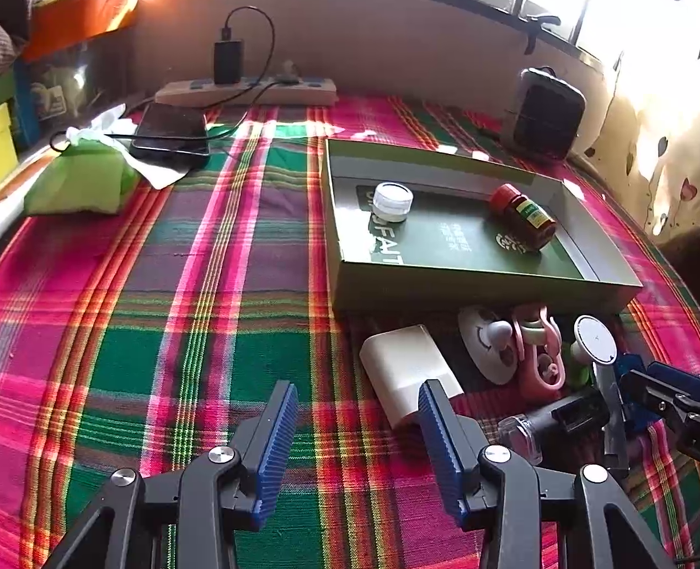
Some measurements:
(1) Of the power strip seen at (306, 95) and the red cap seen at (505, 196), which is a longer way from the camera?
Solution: Between the power strip seen at (306, 95) and the red cap seen at (505, 196), the more distant from the lens is the power strip.
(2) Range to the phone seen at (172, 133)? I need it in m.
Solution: The phone seen at (172, 133) has a depth from the camera of 0.270 meters.
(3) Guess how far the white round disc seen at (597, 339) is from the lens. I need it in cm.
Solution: The distance between the lens and the white round disc seen at (597, 339) is 15.4 centimeters.
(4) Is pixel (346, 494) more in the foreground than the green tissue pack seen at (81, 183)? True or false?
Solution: True
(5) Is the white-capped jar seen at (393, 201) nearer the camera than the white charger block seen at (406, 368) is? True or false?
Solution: False
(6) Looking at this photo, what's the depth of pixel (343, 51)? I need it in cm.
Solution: The camera sees pixel (343, 51) at a depth of 47.6 centimeters.
